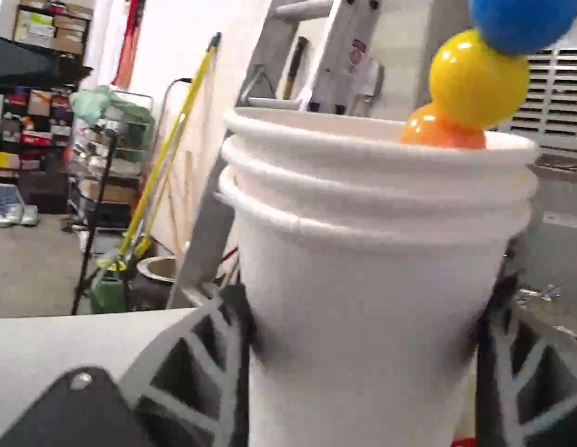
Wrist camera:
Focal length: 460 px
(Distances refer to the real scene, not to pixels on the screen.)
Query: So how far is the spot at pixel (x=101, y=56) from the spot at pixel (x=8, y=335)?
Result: 452.3 centimetres
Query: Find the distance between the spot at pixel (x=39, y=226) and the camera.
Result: 353.0 centimetres
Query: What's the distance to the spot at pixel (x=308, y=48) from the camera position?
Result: 165.5 centimetres
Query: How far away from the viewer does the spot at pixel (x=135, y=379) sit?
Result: 8.4 centimetres
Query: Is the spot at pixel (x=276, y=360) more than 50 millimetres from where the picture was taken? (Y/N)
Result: Y
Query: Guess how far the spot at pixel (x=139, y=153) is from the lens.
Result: 303.5 centimetres
